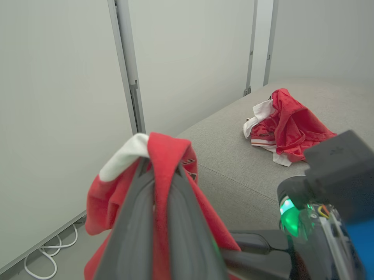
Depth of point 209,105 minus depth of the grey fabric seat at pixel 227,163, in metres? -> Close to 0.734 metres.
quick q: point 23,204 farther from cam than point 334,60? -> no
Depth comparison between point 94,66 and point 258,106: which is farther? -> Point 94,66 sits farther back.
how far away is point 258,106 from the grey fabric seat at pixel 227,163
Answer in metres. -> My estimate is 0.162 metres.
How far into the scene is point 65,108, counting from the camera, in metres? -> Roughly 0.542 metres from the viewpoint.
I'd like the distance from the camera to point 61,262. Answer in metres. -> 0.604 metres, roughly.
Let me check the distance from point 94,66 to point 209,105. Answer in metres. -> roughly 0.784 metres
